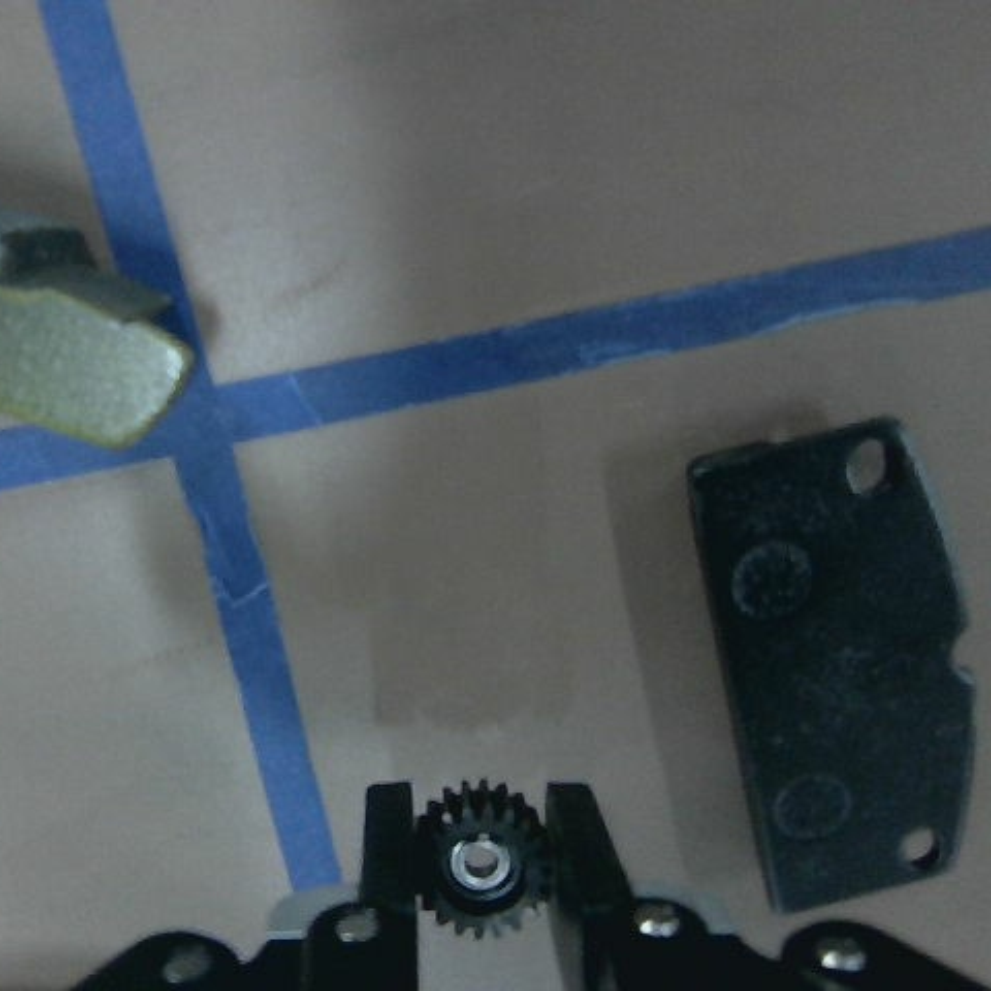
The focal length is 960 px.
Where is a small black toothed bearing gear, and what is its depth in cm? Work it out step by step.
Position in the image: (484, 855)
Edge pixels: (475, 788), (492, 934)
Apparent size = √((492 − 475)² + (934 − 788)²) = 147 px
Real size ≈ 2.2 cm
Distance from the camera = focal length × real size / apparent size = 960 × 2.2 / 147 = 14.4 cm
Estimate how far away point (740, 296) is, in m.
0.16
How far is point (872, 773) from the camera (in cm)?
17.0
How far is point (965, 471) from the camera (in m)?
0.17
